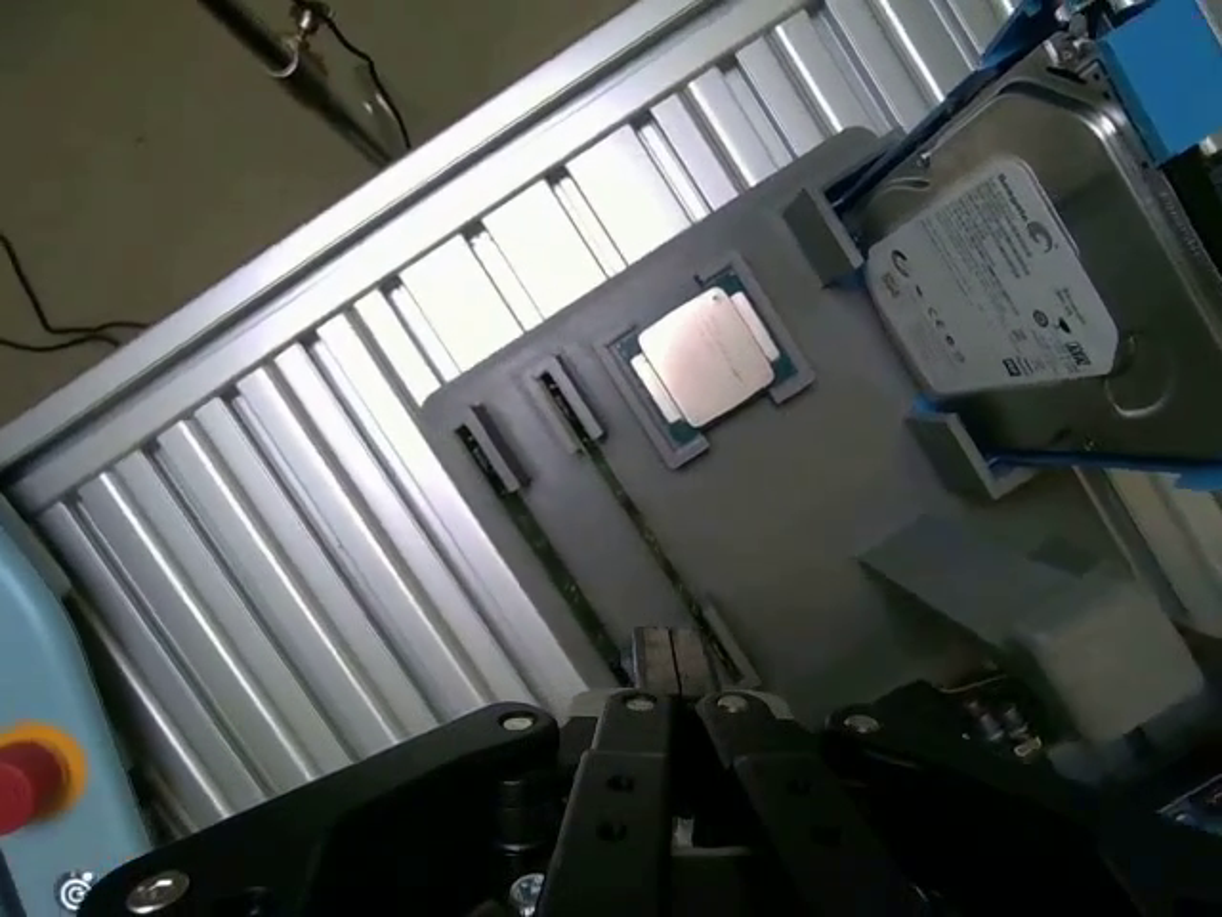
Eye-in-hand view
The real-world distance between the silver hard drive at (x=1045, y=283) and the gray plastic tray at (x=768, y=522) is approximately 138 millimetres.
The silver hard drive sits 186 millimetres from the camera.
